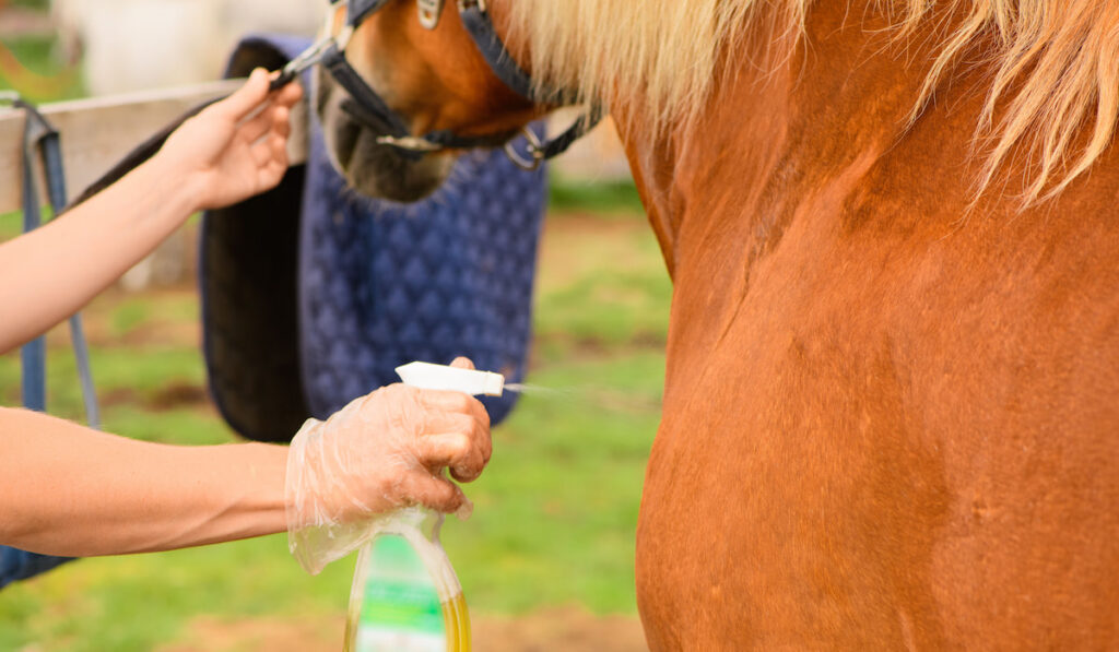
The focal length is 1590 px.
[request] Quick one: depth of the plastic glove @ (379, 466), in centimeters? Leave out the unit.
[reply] 111.3
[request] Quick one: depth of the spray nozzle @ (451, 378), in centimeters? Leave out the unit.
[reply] 116.3
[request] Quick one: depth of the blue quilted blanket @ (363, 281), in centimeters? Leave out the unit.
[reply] 193.0
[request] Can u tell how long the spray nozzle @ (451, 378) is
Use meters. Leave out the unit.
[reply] 0.079
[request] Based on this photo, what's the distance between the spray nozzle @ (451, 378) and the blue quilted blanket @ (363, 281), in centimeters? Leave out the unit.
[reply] 78.9
